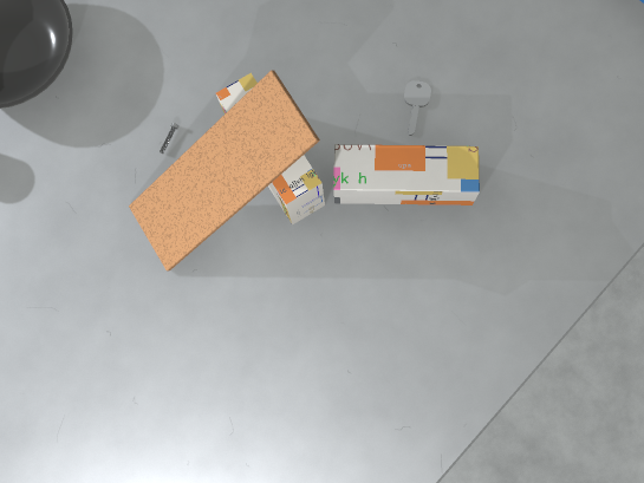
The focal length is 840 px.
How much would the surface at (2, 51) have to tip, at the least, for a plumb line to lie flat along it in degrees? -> 90°
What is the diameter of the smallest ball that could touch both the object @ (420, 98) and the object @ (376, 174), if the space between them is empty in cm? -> 2 cm
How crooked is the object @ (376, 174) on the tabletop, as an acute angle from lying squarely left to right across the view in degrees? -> 1°
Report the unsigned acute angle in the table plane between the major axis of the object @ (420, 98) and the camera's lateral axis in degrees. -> 79°
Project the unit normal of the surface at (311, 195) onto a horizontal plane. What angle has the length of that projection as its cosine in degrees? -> 1°
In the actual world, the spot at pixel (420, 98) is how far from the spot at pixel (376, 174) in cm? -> 10 cm
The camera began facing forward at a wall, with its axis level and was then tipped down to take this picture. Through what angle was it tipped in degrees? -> 78°
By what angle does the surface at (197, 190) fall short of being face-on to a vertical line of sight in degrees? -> 33°
